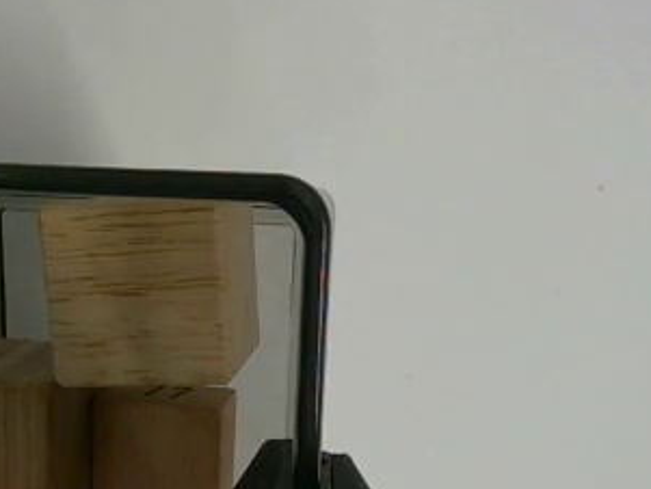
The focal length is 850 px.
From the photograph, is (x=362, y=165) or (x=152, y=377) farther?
(x=362, y=165)

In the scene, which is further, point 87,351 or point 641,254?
point 641,254

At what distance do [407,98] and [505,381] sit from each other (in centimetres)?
11.1

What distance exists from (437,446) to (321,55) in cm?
14.0

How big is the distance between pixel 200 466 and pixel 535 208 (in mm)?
220

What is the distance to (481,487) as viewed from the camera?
31.3 centimetres

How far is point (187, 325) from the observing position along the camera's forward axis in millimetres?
117

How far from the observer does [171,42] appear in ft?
0.79

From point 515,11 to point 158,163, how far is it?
15.0cm

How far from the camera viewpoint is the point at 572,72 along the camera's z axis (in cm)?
33.3

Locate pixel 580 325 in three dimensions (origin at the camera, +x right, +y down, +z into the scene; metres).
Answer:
(0.103, 0.033, 0.342)

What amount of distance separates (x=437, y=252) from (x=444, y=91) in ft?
0.18

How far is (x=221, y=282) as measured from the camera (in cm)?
11.7

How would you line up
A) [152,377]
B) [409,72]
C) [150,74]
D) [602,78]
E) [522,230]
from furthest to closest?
[602,78] > [522,230] > [409,72] > [150,74] > [152,377]

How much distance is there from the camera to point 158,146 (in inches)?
9.38

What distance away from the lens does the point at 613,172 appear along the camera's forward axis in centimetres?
34.9

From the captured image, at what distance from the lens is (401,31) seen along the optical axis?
0.29 metres

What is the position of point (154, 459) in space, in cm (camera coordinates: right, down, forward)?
(-2.8, 3.5, 13.4)

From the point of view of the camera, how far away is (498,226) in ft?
1.03

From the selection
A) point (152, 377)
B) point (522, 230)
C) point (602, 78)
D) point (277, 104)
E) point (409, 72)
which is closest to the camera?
point (152, 377)

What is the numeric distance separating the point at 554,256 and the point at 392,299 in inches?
3.20

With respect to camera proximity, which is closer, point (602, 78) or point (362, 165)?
point (362, 165)

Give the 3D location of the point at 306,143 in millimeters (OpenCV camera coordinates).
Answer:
(-6, -30, 265)
